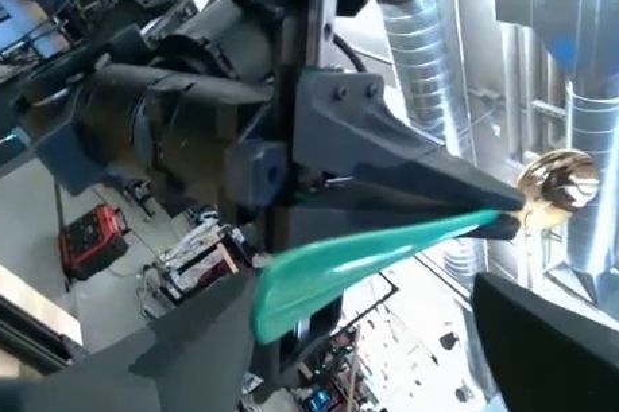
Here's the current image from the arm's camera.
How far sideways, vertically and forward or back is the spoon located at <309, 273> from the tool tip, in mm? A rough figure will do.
15 mm left, then 5 mm up, then 1 mm back.
